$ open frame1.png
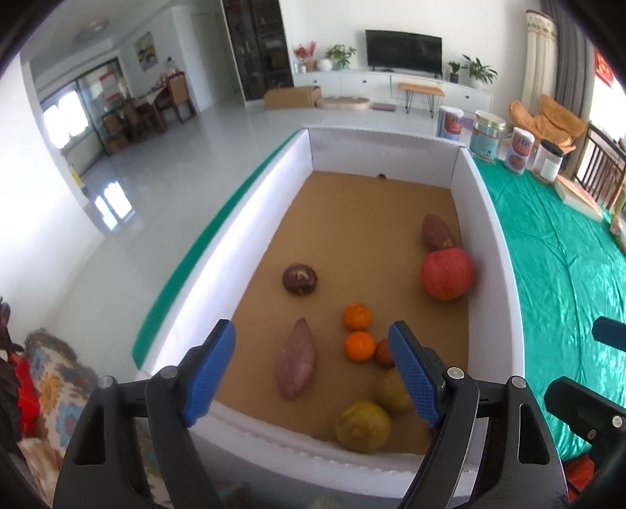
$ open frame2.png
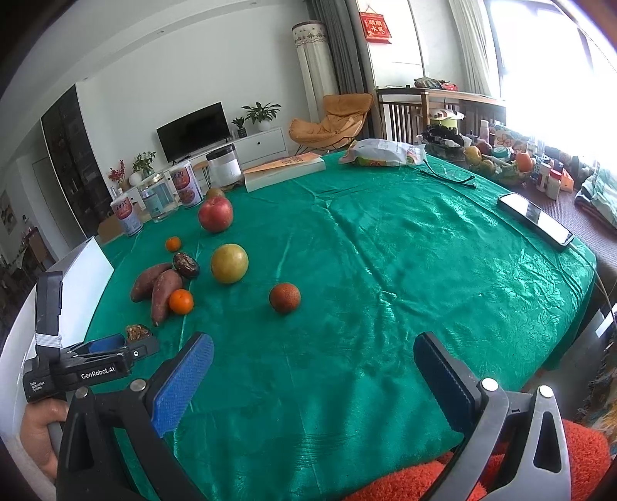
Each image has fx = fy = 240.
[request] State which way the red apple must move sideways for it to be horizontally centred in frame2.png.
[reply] right
